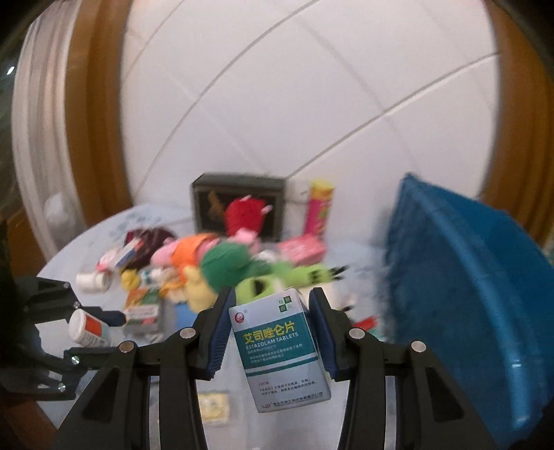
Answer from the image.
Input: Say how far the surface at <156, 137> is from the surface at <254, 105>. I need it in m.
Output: about 0.436 meters
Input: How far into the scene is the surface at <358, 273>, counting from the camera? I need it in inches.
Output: about 22.7 inches
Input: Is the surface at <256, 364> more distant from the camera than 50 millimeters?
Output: yes
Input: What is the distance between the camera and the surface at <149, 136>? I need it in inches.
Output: about 28.2 inches
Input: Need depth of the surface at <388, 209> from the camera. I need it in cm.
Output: about 63.7 centimeters
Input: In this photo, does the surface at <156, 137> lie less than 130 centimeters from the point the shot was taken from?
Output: yes
